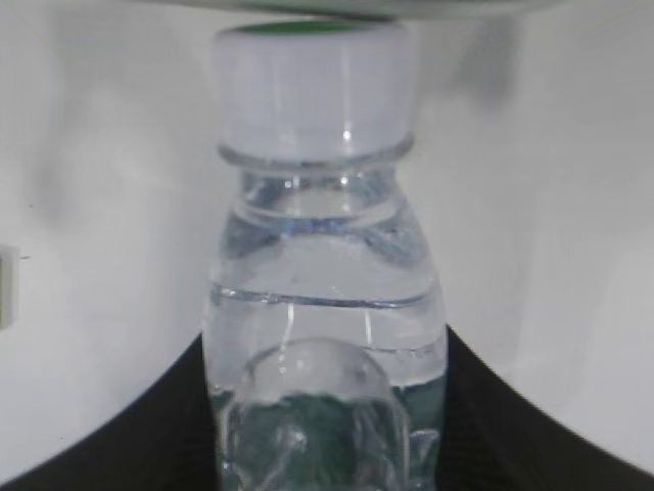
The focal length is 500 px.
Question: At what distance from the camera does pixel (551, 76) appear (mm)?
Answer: The depth is 172 millimeters.

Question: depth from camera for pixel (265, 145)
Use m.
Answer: It's 0.183 meters away.

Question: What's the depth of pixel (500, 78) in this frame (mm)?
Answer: Pixel (500, 78) sits about 172 millimeters away.

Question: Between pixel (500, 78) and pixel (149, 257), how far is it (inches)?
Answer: I'd say 5.7 inches.

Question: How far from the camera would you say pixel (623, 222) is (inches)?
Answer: The depth is 7.3 inches.

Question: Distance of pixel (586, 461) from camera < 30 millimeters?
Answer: no

